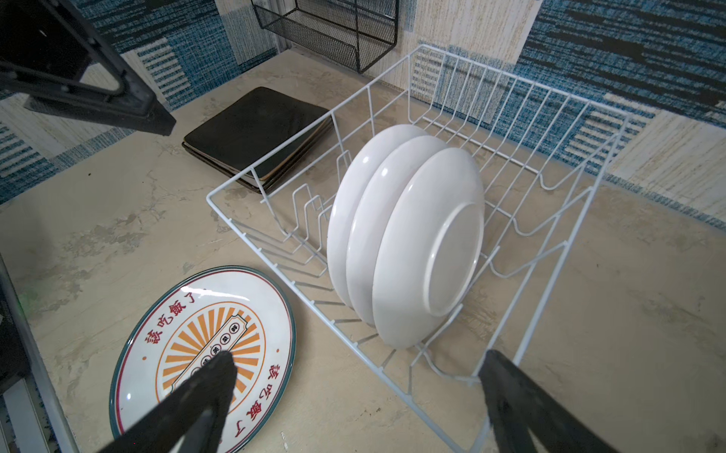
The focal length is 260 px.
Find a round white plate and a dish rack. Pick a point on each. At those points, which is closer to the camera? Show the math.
Round white plate: pixel (228, 310), depth ≈ 32.9 cm
Dish rack: pixel (528, 228), depth ≈ 38.8 cm
Comparison: 32.9 < 38.8
Answer: round white plate
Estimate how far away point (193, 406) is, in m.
0.072
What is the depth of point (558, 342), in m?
0.303
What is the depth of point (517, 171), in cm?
45.2
